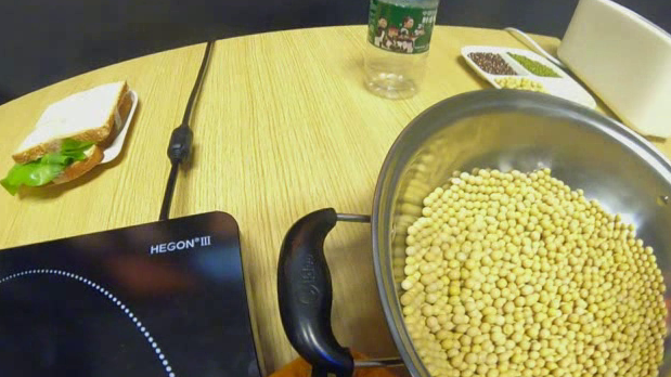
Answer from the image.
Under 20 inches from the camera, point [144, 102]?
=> Yep
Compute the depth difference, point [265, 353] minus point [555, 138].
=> -2.3 inches
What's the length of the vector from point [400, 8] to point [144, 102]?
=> 11.2 inches
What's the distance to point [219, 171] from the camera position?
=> 10.3 inches
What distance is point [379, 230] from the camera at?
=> 5.4 inches
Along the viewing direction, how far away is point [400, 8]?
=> 10.2 inches
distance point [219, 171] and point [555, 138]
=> 10.4 inches
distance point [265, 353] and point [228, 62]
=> 14.8 inches
